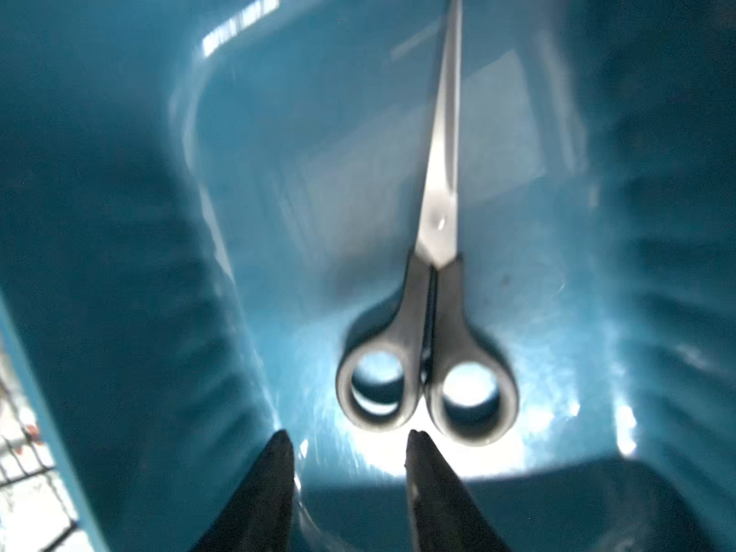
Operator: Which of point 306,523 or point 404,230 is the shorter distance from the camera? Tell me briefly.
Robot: Point 306,523 is closer.
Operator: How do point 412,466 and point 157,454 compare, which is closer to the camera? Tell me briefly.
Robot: Point 412,466 is nearer.
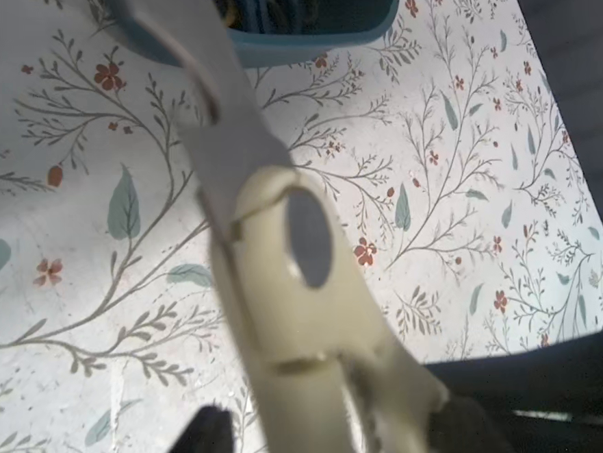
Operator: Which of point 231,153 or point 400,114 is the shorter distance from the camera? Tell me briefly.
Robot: Point 231,153 is closer.
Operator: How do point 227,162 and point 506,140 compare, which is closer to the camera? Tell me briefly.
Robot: Point 227,162 is nearer.
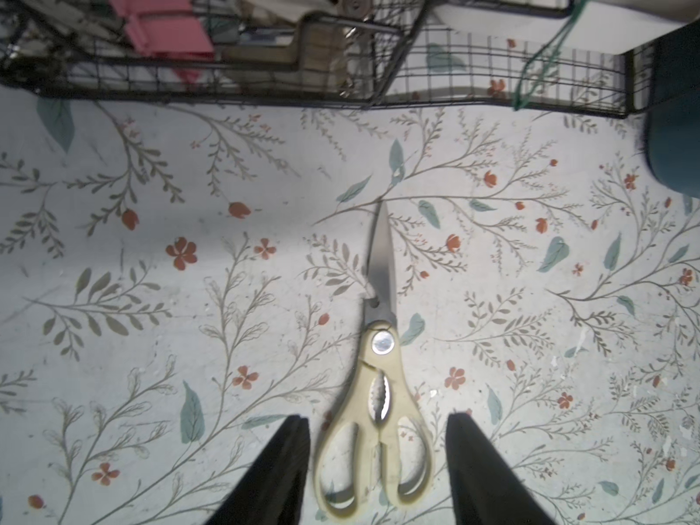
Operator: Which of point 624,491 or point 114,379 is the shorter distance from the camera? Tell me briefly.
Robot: Point 114,379 is closer.
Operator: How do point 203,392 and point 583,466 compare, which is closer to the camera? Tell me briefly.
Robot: Point 203,392 is nearer.
